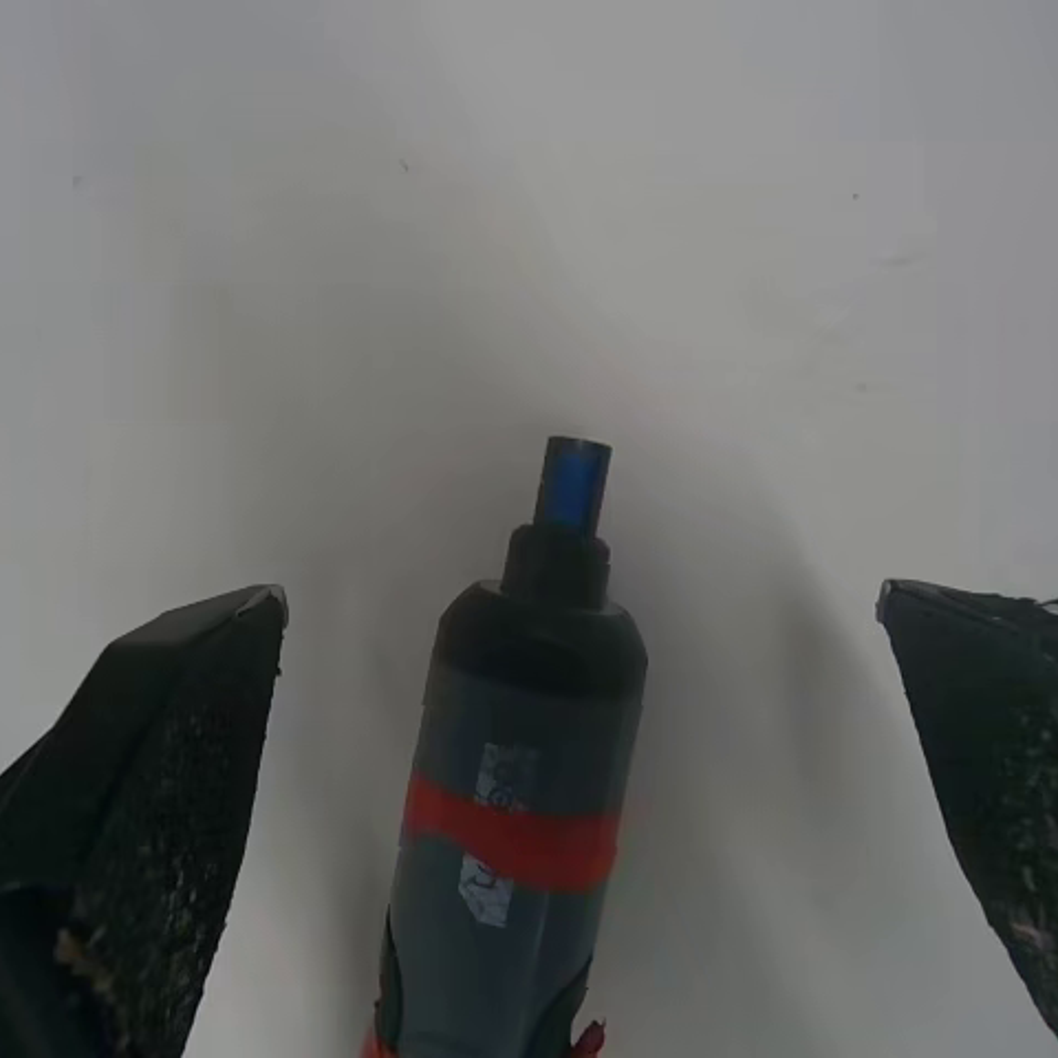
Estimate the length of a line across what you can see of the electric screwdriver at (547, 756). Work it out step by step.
Actual size ~ 3.1 cm
Endpoints: (419, 742), (629, 766)
Apparent size = sqrt((629 - 419)**2 + (766 - 742)**2) = 211 px
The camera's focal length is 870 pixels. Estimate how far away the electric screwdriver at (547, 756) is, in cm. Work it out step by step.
Distance = focal length * actual size / apparent size = 870 * 3.1 / 211 = 12.8 cm
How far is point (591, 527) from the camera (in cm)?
12.6
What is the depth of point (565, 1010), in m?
0.126
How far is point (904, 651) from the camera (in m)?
0.096
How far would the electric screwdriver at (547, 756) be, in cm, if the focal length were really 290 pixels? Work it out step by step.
Distance = focal length * actual size / apparent size = 290 * 3.1 / 211 = 4.3 cm
